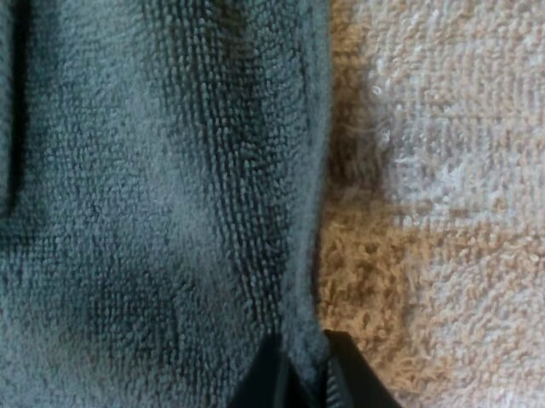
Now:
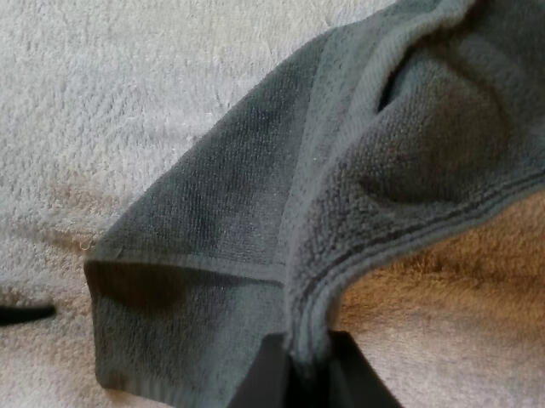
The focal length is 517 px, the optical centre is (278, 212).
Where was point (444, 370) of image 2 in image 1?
out of view
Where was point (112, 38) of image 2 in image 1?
out of view
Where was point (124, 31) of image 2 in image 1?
out of view
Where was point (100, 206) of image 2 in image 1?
out of view
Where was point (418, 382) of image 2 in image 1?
out of view
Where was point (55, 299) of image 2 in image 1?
out of view
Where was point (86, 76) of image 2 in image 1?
out of view
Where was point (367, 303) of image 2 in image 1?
out of view
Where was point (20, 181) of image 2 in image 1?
out of view
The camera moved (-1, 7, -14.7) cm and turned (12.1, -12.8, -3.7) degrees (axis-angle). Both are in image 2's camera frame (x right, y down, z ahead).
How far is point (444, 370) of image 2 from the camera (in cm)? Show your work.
Same point in image 1: out of view, so can't triangulate
Depth by eye ~ 28.1 cm
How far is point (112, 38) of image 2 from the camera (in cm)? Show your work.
Same point in image 1: out of view, so can't triangulate
Depth by eye ~ 32.6 cm
